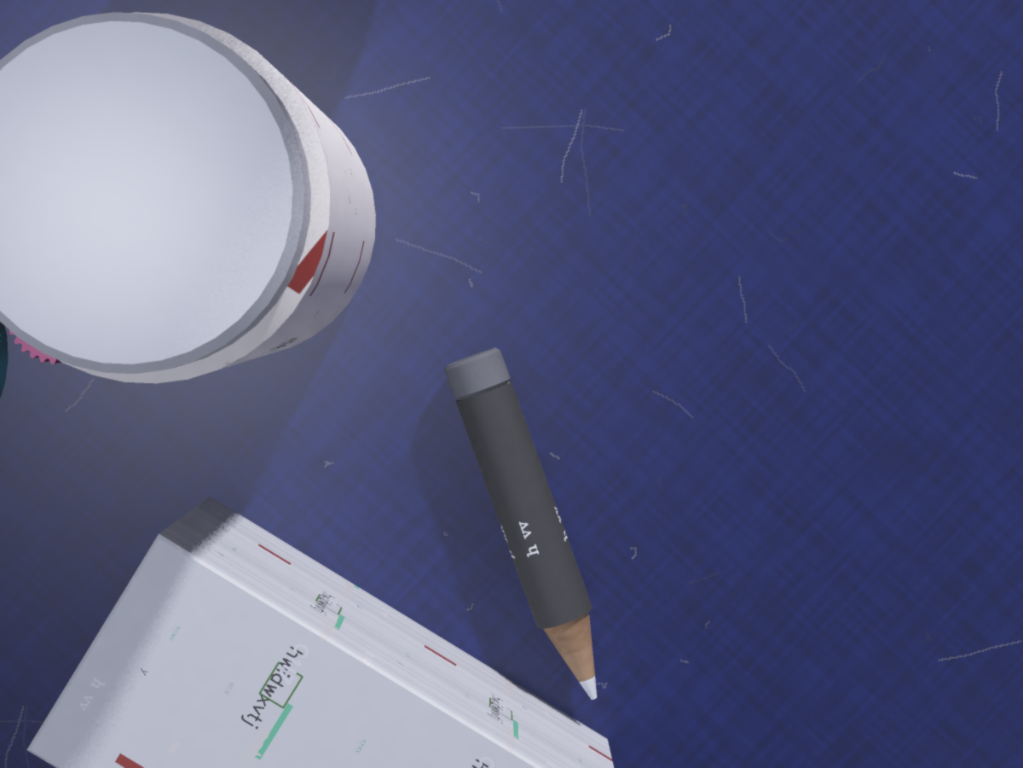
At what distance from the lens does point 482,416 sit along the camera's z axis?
0.430 metres

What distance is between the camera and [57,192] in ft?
0.989

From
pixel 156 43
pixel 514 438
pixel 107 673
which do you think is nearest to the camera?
pixel 156 43

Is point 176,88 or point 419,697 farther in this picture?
point 419,697

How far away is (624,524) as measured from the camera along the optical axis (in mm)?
449

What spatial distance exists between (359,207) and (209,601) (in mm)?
102

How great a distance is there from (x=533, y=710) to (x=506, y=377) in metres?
0.092

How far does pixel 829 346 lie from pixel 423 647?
0.464 ft

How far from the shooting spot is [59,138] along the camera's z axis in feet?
0.987

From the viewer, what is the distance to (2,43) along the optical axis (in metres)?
0.439

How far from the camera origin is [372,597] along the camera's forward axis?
447 millimetres

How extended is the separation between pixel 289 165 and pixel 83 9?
0.169 metres

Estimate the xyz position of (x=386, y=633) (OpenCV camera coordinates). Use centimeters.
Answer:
(-3.3, 6.6, 41.8)

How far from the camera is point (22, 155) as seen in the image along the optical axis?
0.301m

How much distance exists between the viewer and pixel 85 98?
0.300m

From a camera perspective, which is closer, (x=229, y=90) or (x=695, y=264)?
(x=229, y=90)

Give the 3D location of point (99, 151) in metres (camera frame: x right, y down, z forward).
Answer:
(-0.079, -0.044, 0.301)

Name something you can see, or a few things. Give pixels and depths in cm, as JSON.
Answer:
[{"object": "jar", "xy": [170, 200], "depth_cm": 30.2}]
